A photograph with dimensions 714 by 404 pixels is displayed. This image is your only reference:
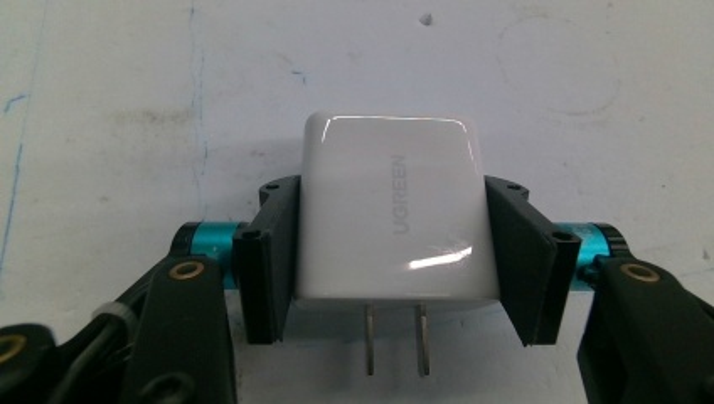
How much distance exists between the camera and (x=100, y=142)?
117mm

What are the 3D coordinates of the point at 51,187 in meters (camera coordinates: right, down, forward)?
(-0.093, -0.004, 0.110)

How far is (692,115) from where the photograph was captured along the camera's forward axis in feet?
0.457

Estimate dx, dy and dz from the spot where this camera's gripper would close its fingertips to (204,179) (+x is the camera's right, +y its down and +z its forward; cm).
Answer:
(-5.8, -1.5, 0.1)

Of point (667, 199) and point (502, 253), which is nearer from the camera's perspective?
point (502, 253)

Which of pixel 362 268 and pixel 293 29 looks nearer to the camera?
pixel 362 268

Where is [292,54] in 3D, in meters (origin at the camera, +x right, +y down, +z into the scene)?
(-0.024, -0.055, 0.137)

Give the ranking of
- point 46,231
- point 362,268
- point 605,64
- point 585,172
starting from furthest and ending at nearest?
point 605,64 > point 585,172 > point 46,231 > point 362,268

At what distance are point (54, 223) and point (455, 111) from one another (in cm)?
13.3

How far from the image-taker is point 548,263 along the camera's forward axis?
2.67 inches

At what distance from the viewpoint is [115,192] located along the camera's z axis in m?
0.111

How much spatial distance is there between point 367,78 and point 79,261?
4.27 inches

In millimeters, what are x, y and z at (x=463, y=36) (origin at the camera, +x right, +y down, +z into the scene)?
(43, -67, 147)

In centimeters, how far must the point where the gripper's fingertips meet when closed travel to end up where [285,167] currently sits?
3.8

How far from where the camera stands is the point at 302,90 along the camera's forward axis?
0.131 metres

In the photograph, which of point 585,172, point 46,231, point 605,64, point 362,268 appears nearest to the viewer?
point 362,268

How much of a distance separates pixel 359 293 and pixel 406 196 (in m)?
0.025

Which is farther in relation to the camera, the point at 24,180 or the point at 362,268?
the point at 24,180

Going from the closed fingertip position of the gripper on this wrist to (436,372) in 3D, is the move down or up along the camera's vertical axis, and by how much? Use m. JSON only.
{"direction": "down", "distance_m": 0.039}

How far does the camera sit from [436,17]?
150 millimetres

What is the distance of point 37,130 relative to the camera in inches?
4.62

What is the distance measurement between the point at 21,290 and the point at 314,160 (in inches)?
3.46

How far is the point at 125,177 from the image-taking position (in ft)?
0.371

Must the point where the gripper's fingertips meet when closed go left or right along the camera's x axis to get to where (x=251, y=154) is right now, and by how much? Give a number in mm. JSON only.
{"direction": "left", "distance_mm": 44}

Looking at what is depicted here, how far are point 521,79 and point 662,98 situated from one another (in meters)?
0.057

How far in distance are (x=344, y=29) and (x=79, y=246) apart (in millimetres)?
117

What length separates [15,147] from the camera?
115mm
